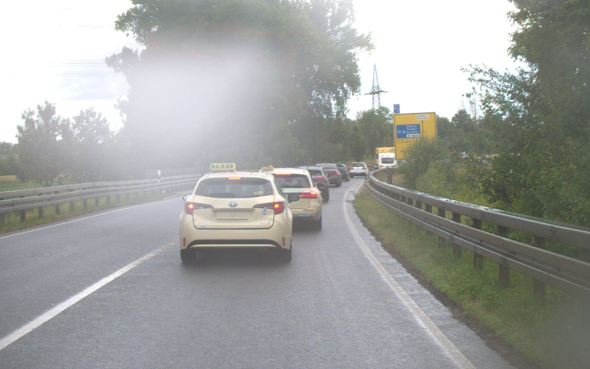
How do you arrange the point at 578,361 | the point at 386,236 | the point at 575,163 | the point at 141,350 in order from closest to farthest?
the point at 578,361, the point at 141,350, the point at 575,163, the point at 386,236

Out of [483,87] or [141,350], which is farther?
[483,87]

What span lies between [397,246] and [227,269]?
16.1ft

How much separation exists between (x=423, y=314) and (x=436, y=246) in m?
7.52

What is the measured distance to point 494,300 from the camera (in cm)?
1141

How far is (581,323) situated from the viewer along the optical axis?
33.5 feet

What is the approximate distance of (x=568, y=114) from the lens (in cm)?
1971

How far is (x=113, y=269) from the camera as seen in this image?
16.9 metres

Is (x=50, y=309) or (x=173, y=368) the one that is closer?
(x=173, y=368)

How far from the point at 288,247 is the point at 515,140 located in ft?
29.6

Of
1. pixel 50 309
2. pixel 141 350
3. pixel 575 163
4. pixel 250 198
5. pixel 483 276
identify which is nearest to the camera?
pixel 141 350

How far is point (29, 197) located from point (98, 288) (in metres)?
16.1

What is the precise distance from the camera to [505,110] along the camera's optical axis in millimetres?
25032

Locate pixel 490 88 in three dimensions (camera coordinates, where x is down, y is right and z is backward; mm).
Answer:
(-2145, 4367, -25391)

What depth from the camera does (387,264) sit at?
703 inches

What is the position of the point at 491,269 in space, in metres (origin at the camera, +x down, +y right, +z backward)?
(1.05, 2.44, -14.08)

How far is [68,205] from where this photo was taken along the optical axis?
3486 cm

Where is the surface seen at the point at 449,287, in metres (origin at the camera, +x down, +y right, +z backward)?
(1.25, 1.89, -13.82)

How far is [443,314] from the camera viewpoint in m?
11.8

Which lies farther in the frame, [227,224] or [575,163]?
[575,163]

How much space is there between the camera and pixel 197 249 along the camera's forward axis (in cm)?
1727

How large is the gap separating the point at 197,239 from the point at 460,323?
6.49 metres

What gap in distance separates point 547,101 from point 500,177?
1908 mm
